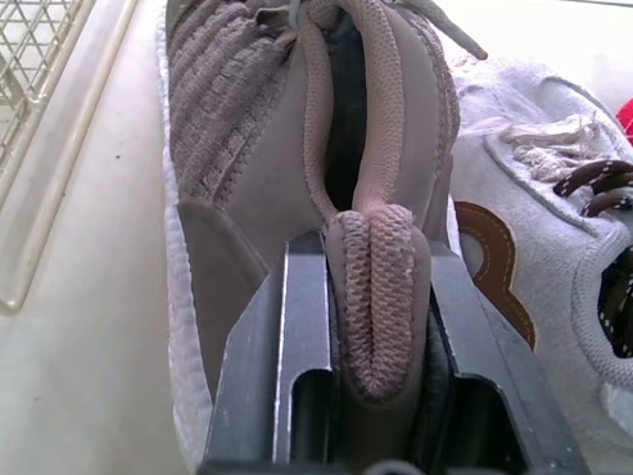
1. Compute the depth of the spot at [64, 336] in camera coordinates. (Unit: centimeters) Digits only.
16.6
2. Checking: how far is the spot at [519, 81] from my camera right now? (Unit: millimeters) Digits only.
182
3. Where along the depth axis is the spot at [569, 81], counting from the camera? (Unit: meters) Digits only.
0.183
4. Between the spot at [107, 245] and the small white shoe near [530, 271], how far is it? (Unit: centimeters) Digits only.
14.3
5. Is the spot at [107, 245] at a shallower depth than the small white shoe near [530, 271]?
No.
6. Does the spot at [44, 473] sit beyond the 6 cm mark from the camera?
Yes.
